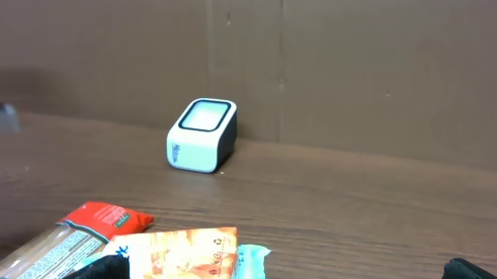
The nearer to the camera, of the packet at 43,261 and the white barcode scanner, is the packet.
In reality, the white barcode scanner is 4.5 inches wide.
